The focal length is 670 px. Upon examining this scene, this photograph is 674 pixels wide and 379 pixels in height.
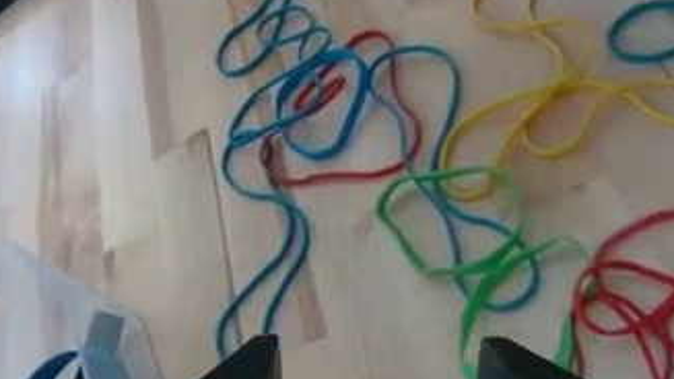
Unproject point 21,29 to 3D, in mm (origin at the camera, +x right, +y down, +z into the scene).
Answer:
(-269, -135, 574)

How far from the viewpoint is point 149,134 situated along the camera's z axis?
415 mm

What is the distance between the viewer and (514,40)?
0.303m

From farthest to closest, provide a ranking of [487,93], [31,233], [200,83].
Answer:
[31,233], [200,83], [487,93]

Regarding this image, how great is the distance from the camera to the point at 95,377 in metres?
0.277

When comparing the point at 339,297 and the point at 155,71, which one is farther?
the point at 155,71

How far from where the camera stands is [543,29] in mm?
297

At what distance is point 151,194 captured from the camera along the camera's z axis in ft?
1.277

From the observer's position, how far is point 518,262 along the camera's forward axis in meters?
0.254

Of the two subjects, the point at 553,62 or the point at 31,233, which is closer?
the point at 553,62

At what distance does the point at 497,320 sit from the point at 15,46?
491 millimetres

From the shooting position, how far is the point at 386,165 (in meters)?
0.309

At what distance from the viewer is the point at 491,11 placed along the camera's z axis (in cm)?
31.7

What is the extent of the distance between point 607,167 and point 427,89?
9.3cm

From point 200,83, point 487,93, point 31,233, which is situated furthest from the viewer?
point 31,233

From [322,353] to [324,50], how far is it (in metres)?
0.165

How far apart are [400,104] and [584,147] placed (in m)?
0.090

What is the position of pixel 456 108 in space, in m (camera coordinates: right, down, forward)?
(0.053, -0.036, 0.303)

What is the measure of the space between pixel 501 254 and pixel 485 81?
85 mm

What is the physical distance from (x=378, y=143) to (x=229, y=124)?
10.2cm

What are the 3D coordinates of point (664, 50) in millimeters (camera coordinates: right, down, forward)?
(126, -53, 263)

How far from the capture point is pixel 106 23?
19.78 inches

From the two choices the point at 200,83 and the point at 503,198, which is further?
the point at 200,83
